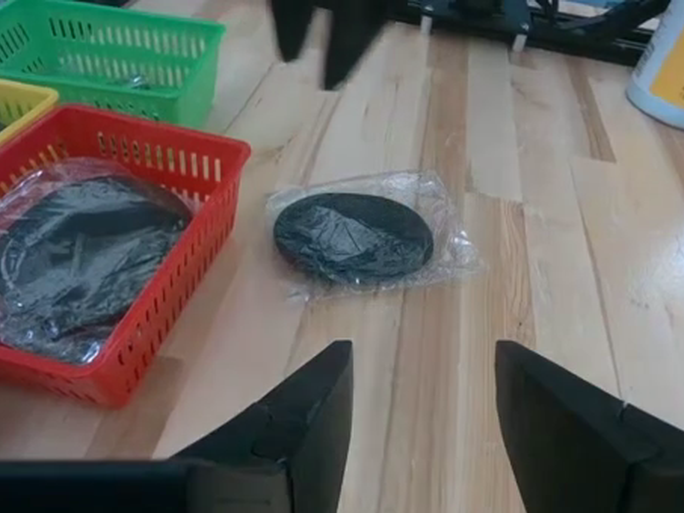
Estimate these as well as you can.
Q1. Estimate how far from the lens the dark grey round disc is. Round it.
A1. I'd estimate 30 cm.

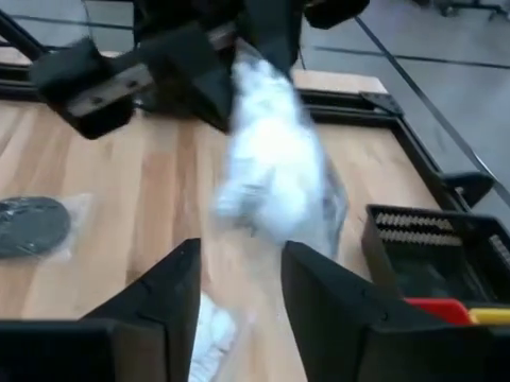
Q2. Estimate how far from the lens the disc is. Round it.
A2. I'd estimate 34 cm.

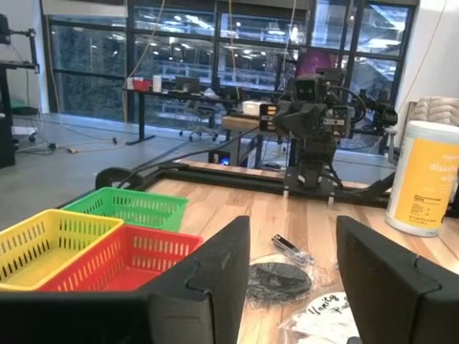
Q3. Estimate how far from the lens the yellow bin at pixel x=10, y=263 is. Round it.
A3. I'd estimate 36 cm.

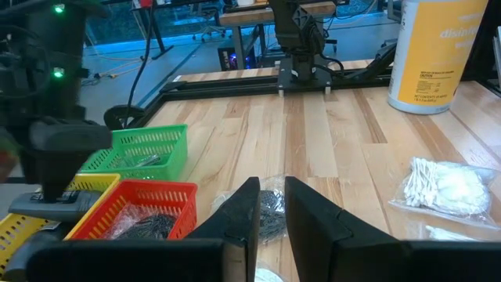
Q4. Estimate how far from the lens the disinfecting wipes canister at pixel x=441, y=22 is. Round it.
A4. I'd estimate 37 cm.

